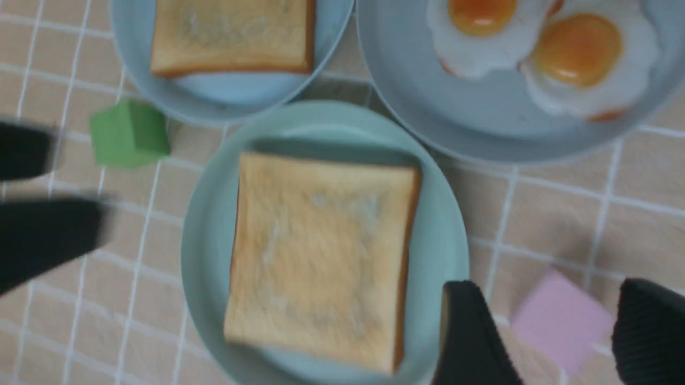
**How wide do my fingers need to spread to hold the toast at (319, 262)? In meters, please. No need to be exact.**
I'd say 0.11m.

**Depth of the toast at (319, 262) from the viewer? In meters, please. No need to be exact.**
I'd estimate 0.30m.

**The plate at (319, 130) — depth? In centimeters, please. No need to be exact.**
Maybe 32cm.

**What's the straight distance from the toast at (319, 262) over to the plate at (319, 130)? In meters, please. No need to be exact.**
Straight line: 0.09m.

